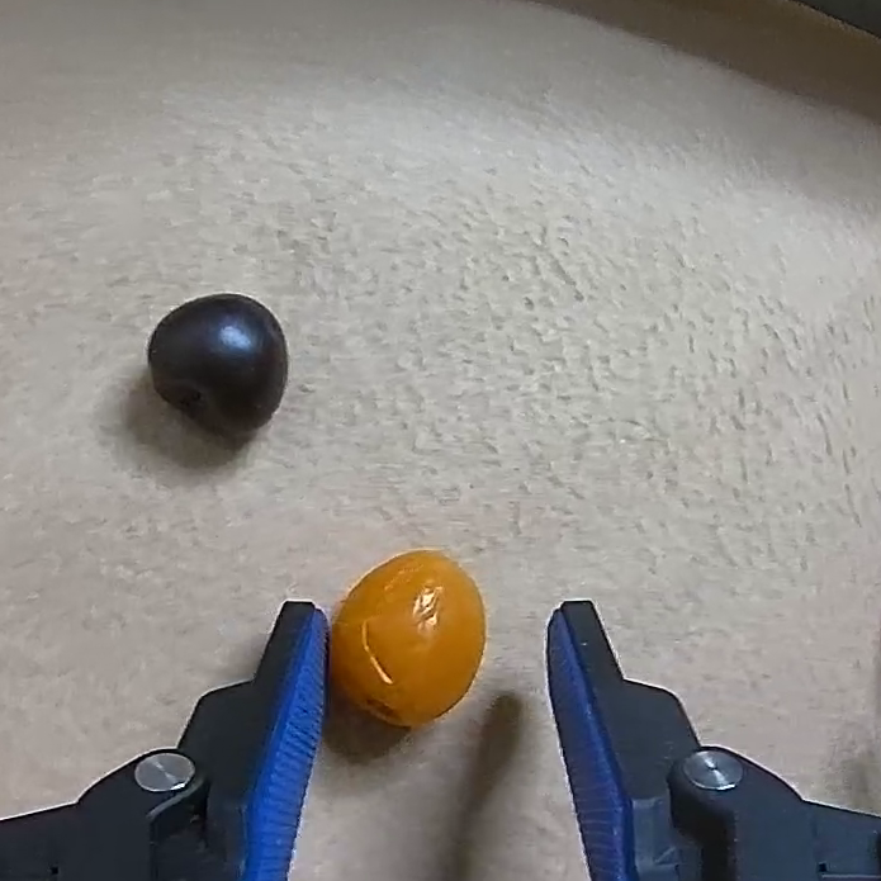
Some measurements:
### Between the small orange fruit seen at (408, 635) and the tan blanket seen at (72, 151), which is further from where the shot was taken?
The tan blanket is more distant.

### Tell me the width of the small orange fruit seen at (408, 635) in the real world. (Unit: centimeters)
Approximately 2.4 cm.

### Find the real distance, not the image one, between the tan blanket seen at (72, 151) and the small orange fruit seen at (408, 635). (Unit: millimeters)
Around 118 mm, point to point.

